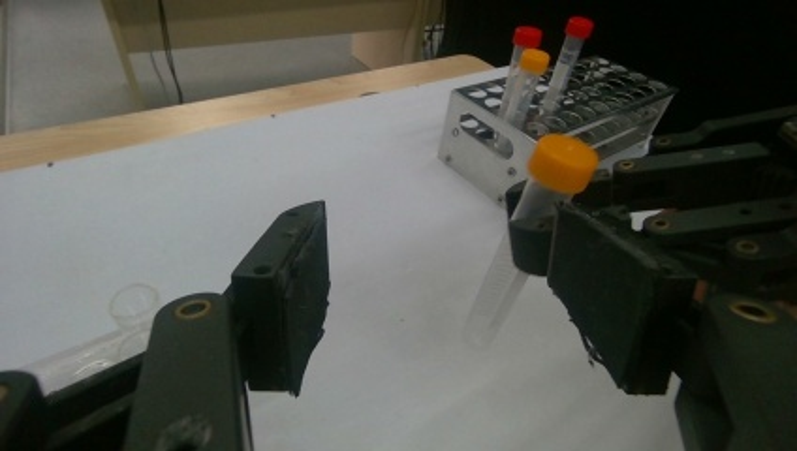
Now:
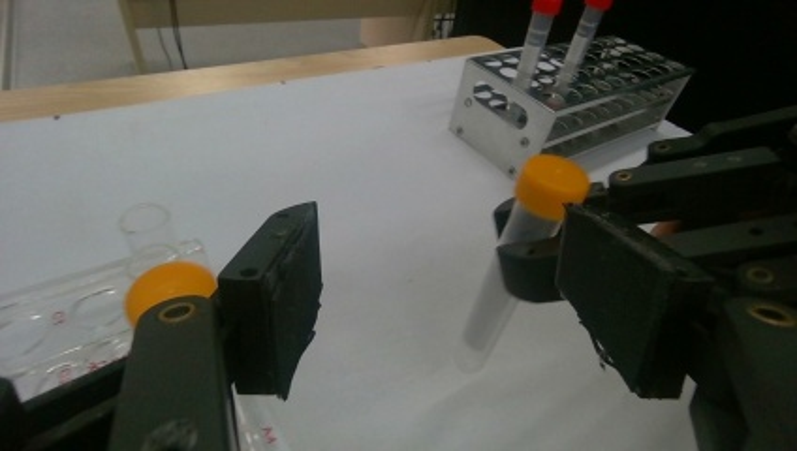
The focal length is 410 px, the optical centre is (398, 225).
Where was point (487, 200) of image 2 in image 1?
[477, 225]
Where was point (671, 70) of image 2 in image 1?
[655, 90]
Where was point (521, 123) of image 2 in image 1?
[508, 153]
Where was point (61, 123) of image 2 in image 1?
[54, 170]
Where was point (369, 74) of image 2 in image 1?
[358, 102]
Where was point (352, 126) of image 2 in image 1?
[342, 159]
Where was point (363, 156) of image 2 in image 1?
[354, 190]
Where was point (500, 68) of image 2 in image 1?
[485, 99]
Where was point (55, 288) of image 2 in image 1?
[51, 346]
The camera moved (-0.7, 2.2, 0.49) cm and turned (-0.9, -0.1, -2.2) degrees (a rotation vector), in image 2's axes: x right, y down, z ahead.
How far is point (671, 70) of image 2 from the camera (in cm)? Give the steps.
Same point in image 1: (655, 90)
Lens distortion: small
Corrected for the turn = (655, 90) rotated by (0.9, 0.1, 2.2) degrees = (662, 93)
Shift in y = 93 − 70 = 23 px
Pixels from centre = 93 − 225 = -132 px
Depth = (focal length × move down − pixels from centre × move ahead) / shift = (410 × 2.2 − (-132) × 0.49) / 23 = (902 − (-64.68)) / 23 = 966.68 / 23 = 42.0 cm
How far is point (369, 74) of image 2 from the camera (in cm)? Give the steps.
Same point in image 1: (358, 102)
Lens distortion: small
Corrected for the turn = (358, 102) rotated by (0.9, 0.1, 2.2) degrees = (363, 94)
Shift in y = 94 − 74 = 20 px
Pixels from centre = 94 − 225 = -131 px
Depth = (focal length × move down − pixels from centre × move ahead) / shift = (410 × 2.2 − (-131) × 0.49) / 20 = (902 − (-64.19)) / 20 = 966.19 / 20 = 48.3 cm
